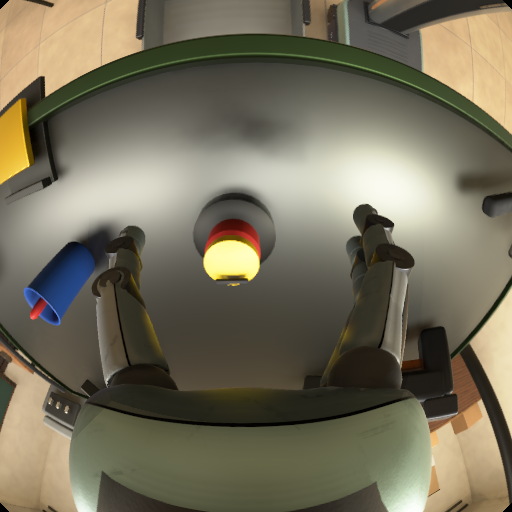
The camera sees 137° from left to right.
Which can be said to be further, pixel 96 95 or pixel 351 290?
pixel 351 290

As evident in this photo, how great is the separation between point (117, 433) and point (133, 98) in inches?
11.65

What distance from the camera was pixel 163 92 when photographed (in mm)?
180

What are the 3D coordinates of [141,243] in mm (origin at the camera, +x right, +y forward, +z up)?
(-70, 117, 8)

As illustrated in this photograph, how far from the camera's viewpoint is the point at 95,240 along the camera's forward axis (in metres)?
0.288

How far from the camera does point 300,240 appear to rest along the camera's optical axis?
0.303 meters

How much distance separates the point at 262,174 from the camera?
9.72 inches

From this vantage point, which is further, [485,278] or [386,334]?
[485,278]

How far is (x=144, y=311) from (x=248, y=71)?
0.248m

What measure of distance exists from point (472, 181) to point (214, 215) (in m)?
0.460

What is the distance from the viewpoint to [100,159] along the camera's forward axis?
8.51 inches

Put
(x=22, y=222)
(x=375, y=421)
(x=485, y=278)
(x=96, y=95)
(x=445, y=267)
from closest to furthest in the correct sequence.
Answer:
(x=375, y=421)
(x=96, y=95)
(x=22, y=222)
(x=445, y=267)
(x=485, y=278)

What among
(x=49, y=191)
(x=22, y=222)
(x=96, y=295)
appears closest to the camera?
(x=96, y=295)

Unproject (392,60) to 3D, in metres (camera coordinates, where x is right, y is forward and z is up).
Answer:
(0.153, 0.132, 0.219)

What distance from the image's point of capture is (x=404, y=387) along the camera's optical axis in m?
0.385

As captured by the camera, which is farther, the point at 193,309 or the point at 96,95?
the point at 193,309

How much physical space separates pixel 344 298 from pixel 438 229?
0.231 m

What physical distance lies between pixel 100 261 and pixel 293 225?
1.095 feet

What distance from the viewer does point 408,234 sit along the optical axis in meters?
0.300

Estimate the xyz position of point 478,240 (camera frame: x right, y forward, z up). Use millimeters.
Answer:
(529, 310, 37)

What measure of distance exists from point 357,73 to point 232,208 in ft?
0.731

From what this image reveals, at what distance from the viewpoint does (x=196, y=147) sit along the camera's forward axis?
224 millimetres

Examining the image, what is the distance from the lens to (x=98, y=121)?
186mm
